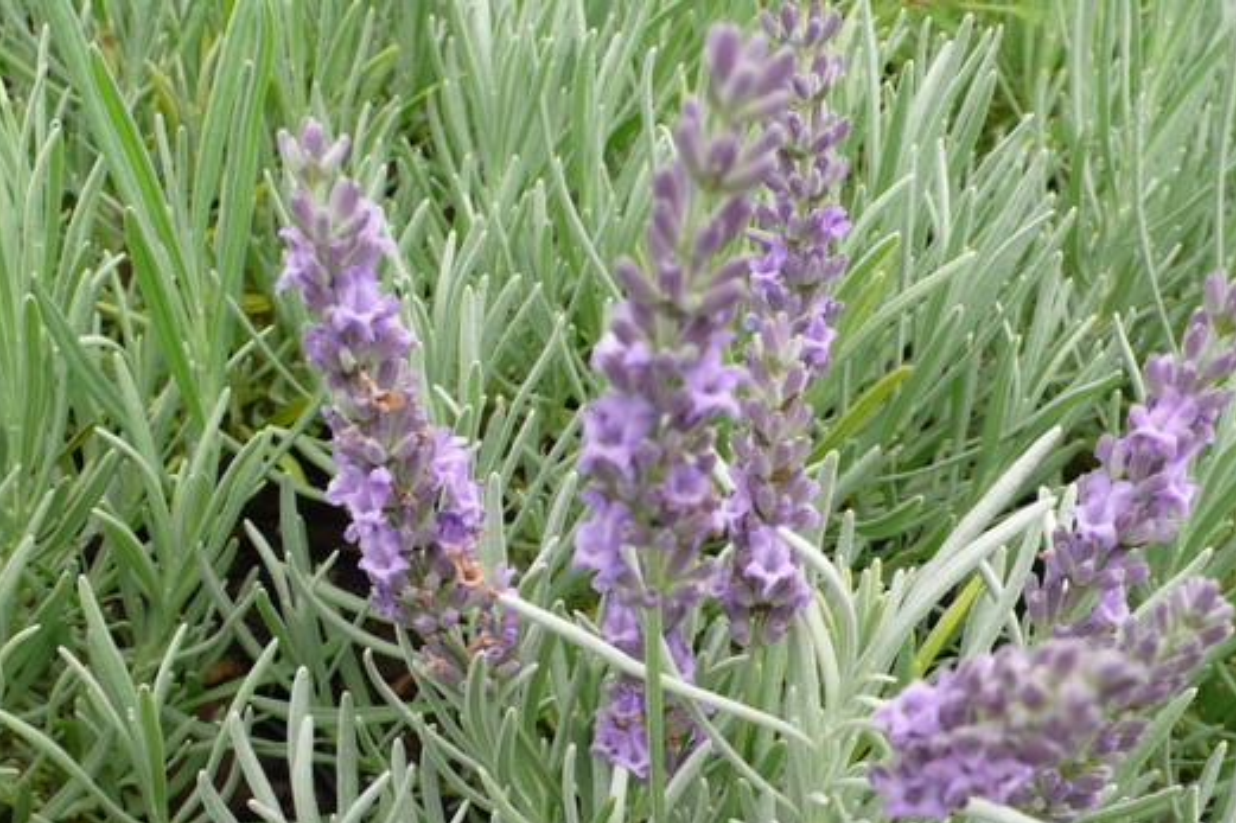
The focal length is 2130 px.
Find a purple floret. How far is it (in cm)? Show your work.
Position in the image: (387, 423)
Opposite edges: (302, 124), (459, 679)
Size in pixels = sqrt((459 - 302)**2 + (679 - 124)**2) = 577 px
Real size ~ 7.2 cm
Depth = focal length * real size / size in pixels = 2130 * 7.2 / 577 = 26.6 cm
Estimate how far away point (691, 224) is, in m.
0.208
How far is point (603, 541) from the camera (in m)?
0.227
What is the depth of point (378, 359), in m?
0.262
